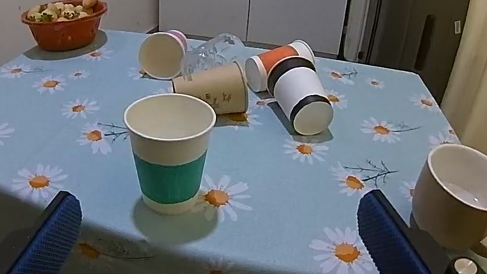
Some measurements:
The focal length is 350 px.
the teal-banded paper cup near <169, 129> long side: 107 millimetres.
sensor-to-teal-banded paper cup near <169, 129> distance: 311 millimetres.
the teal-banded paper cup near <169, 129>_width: 62 millimetres.
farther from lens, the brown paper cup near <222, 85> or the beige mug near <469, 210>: The brown paper cup.
